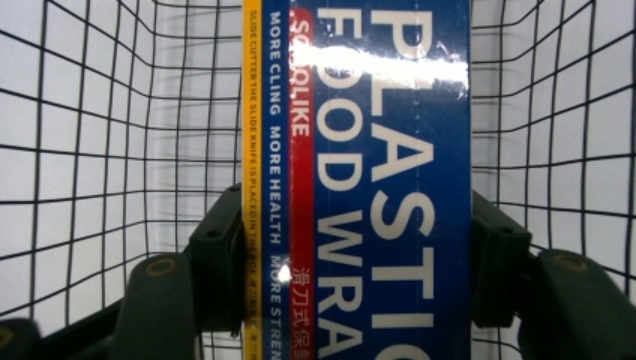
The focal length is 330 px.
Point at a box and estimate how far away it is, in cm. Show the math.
Pixel: (356, 99)
Opposite edges: (243, 180), (470, 180)
Span in pixels = 470 - 243 = 227 px
Real span ~ 4.3 cm
Depth = focal length * real span / span in pixels = 330 * 4.3 / 227 = 6.3 cm
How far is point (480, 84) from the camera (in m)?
0.122
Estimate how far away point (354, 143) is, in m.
0.062
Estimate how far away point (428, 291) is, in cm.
6.3
